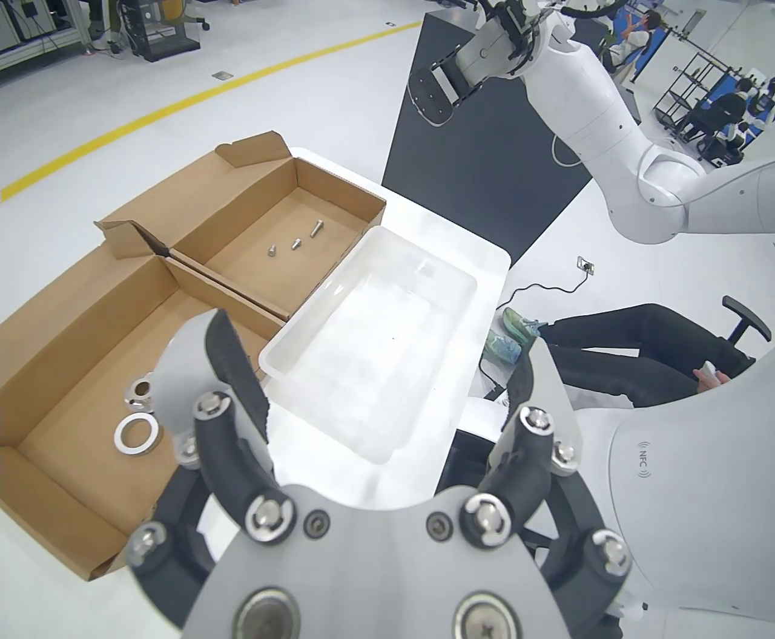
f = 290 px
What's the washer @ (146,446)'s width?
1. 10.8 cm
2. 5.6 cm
2.
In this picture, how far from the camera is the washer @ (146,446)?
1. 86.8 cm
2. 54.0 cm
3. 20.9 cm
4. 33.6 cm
4.
